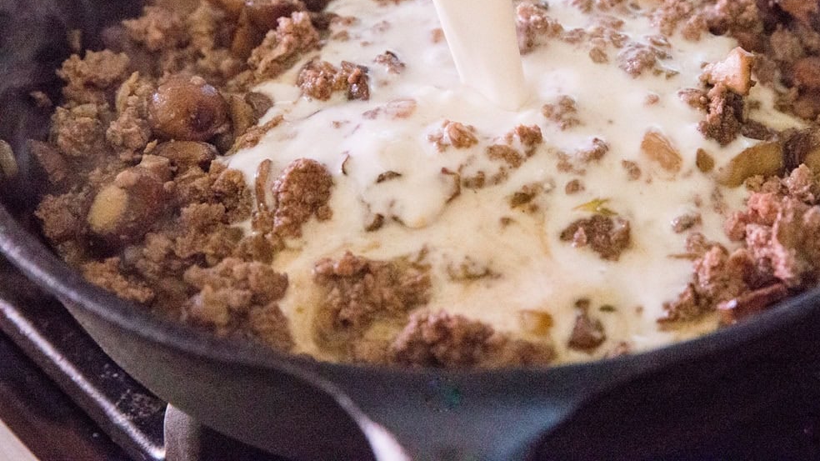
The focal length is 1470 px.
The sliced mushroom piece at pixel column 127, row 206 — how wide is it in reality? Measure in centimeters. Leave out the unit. 2.1
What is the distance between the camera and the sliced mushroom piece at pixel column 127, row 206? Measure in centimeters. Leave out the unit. 37.3
